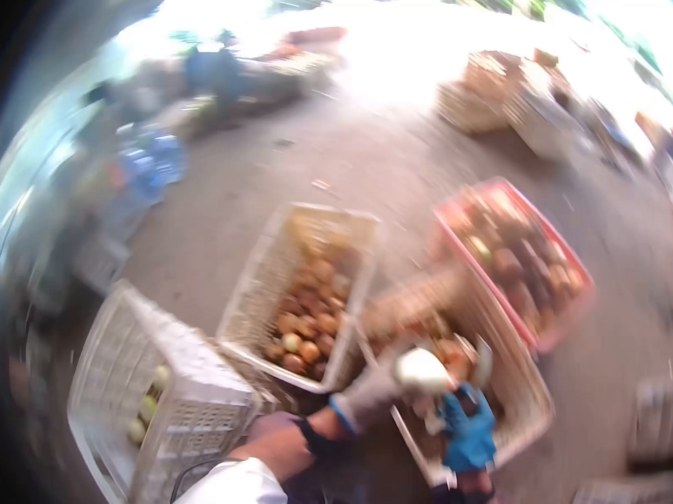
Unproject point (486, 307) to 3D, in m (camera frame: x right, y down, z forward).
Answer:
(0.385, 0.144, 0.581)

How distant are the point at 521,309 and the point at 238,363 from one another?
83.1cm

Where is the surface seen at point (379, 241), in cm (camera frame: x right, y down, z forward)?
(12.4, -3.1, 73.8)

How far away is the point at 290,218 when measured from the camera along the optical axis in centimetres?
81.0

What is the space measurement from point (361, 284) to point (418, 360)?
354 mm

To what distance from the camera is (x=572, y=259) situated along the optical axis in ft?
1.855

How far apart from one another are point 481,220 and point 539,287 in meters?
0.274

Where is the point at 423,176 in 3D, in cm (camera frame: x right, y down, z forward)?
(41.8, -37.5, 118.2)

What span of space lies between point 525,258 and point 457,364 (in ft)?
1.523

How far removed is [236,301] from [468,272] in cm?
65.3

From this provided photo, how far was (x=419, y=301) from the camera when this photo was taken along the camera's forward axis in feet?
2.394

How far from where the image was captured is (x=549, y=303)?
566mm

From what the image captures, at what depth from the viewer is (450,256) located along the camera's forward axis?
0.700 metres

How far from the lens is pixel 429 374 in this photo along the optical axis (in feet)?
1.043

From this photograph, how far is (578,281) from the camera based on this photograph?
539 mm

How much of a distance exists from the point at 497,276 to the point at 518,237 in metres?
0.137

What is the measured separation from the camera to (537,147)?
1.126m

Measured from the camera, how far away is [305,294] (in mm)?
891
